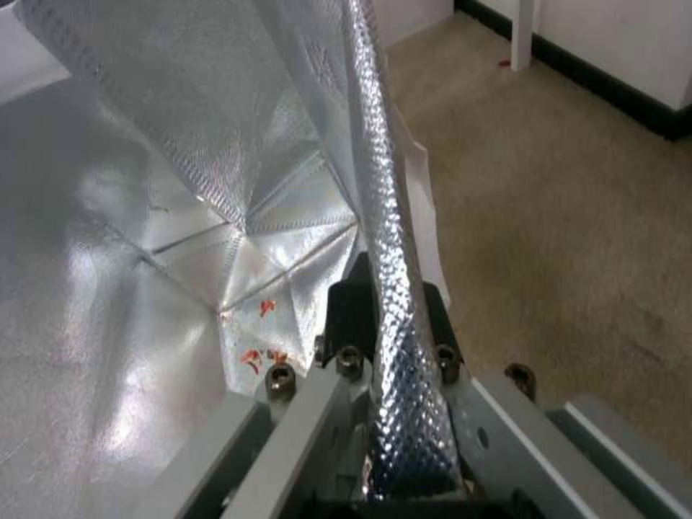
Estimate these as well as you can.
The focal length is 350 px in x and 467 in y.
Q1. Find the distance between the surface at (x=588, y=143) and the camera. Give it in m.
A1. Roughly 0.82 meters from the viewpoint.

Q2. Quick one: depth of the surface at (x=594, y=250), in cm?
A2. 67 centimeters or so.

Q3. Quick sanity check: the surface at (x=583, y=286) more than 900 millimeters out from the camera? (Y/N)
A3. N.

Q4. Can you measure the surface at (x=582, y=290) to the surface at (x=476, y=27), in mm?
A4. It's about 930 millimeters.

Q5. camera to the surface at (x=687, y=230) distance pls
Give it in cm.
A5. 64 centimeters from the camera.

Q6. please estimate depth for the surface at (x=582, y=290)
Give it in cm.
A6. Approximately 63 centimeters.

